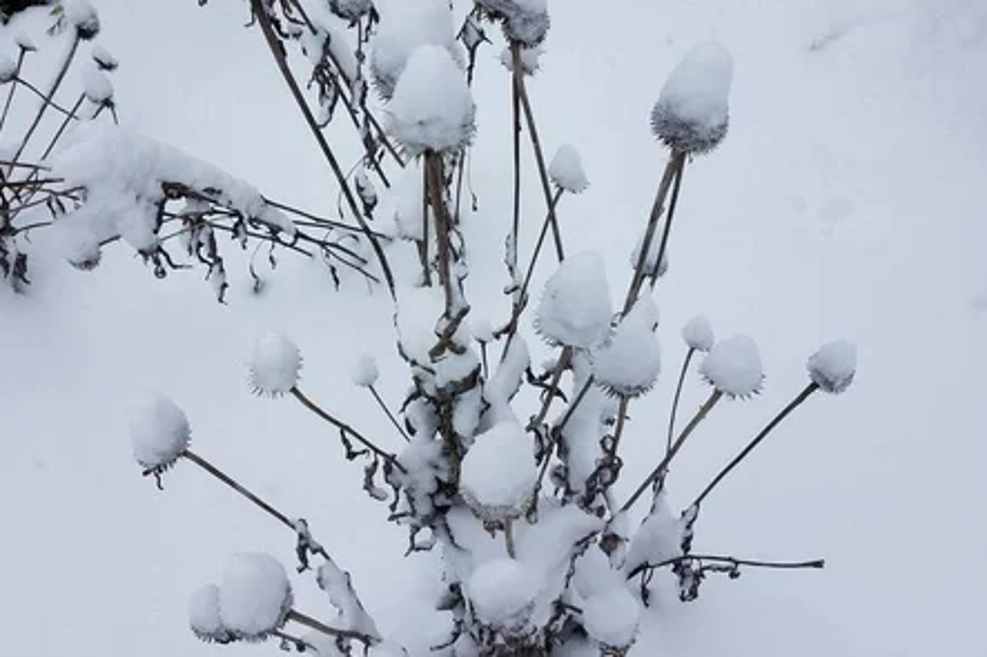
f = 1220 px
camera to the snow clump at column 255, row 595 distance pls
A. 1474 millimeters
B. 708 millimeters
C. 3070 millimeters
B.

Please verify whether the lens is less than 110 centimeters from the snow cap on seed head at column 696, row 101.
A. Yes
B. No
A.

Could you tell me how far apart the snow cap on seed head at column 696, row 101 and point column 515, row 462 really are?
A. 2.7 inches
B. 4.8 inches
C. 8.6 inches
C.

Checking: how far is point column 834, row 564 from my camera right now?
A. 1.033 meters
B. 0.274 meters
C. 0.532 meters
A.

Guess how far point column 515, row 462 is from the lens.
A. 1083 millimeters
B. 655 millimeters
B.

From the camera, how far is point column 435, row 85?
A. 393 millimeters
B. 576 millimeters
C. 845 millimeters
B.

